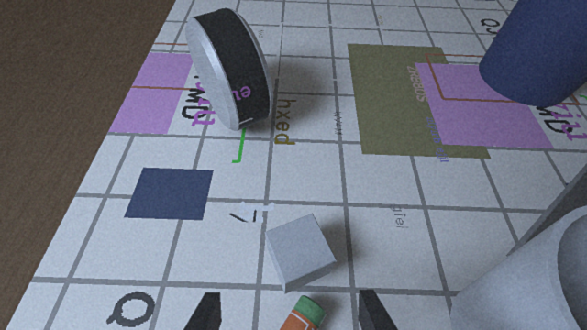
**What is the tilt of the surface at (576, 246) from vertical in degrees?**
8

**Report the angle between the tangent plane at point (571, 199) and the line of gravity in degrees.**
90

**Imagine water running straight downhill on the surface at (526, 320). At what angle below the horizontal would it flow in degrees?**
83

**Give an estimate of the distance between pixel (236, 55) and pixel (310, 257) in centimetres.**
13.0

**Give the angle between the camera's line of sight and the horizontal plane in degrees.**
56

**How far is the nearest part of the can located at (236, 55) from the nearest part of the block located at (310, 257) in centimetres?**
8.2

